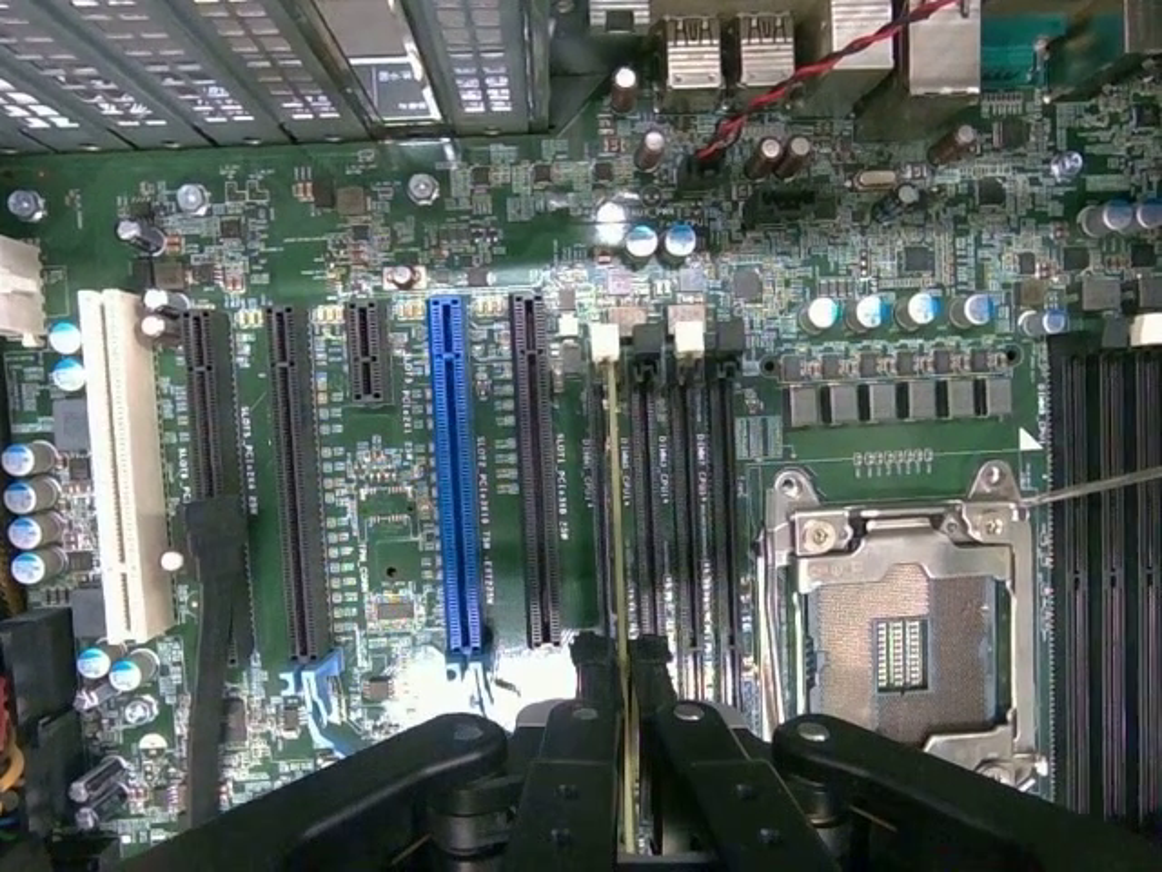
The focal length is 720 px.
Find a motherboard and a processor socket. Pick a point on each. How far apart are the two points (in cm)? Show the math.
Motherboard: pixel (362, 235), depth ≈ 18.5 cm
Processor socket: pixel (897, 636), depth ≈ 19.2 cm
Offset across the image ≈ 17.7 cm
Depth offset = 19.2 - 18.5 = 0.7 cm
Straight-line distance = sqrt(offset across the image^2 + depth offset^2) = sqrt(17.7^2 + 0.7^2) = 17.7 cm
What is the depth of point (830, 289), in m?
0.190
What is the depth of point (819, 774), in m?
0.096
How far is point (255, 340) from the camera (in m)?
0.185
